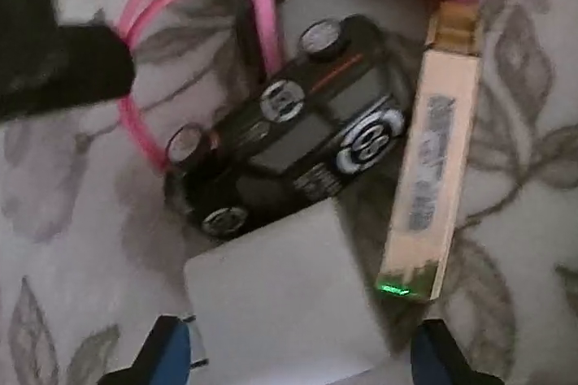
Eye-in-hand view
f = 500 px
(1) Would the green light appear on the left or right if this photo were shown mirrored?
A. right B. left
Solution: B
(2) Moving your eyes downward from the top of the picture, which do you hit first: the white charger block located at x=288, y=314 or the green light?
A. the white charger block B. the green light
Solution: B
(3) Working right-to-left across the frame, which of the green light and the black toy car gets handled last, the green light or the black toy car?
A. the black toy car B. the green light
Solution: A
